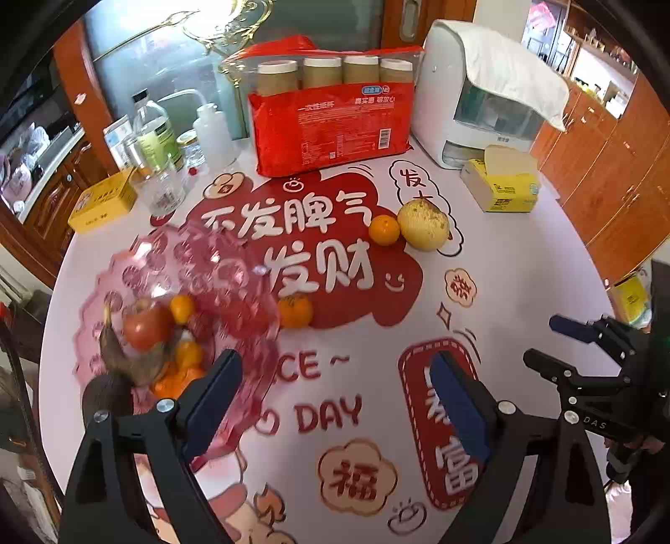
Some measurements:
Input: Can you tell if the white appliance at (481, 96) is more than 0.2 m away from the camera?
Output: Yes.
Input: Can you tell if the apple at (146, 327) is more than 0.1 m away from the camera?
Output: Yes.
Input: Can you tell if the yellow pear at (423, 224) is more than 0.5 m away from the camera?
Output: No.
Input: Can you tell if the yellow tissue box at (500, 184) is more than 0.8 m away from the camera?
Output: No.
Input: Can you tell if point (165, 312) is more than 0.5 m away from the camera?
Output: No.
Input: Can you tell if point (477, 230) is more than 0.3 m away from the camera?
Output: Yes.
